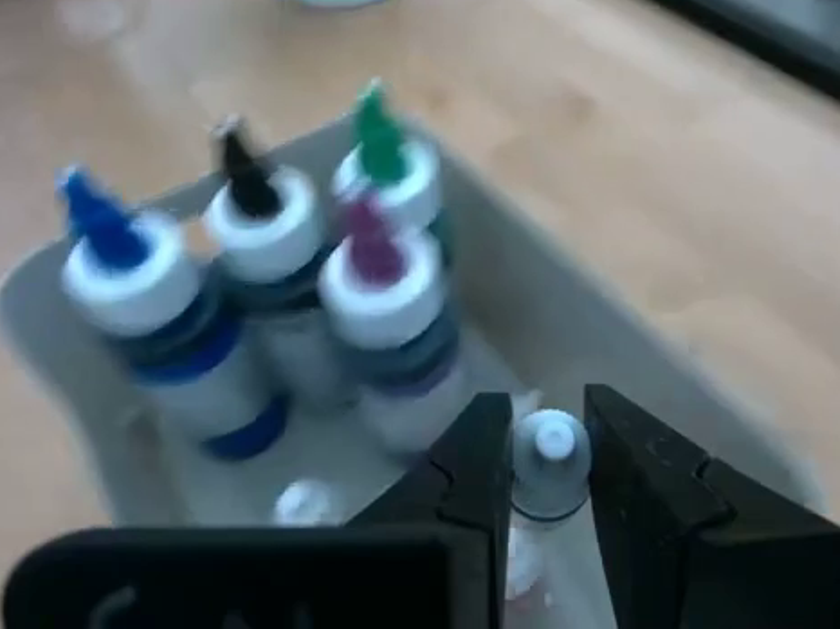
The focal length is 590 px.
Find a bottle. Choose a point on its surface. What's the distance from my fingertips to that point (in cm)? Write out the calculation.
Where the fingertips would meet: at (545, 407), depth: about 10.9 cm
Bottle: at (136, 287), depth: about 14.1 cm
Forward = object depth - fingertip depth = 14.1 - 10.9 = 3.2 cm
Right of the fingertips: about -9.6 cm
Down from the fingertips: about -2.3 cm
Distance = sqrt(forward^2 + right^2 + down^2) = sqrt(3.2^2 + (-9.6)^2 + (-2.3)^2) = 10.4 cm
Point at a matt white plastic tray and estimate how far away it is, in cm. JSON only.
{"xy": [556, 337], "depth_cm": 19.5}
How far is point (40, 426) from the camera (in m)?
0.23
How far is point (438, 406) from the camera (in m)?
0.18
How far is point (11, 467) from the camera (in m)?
0.22
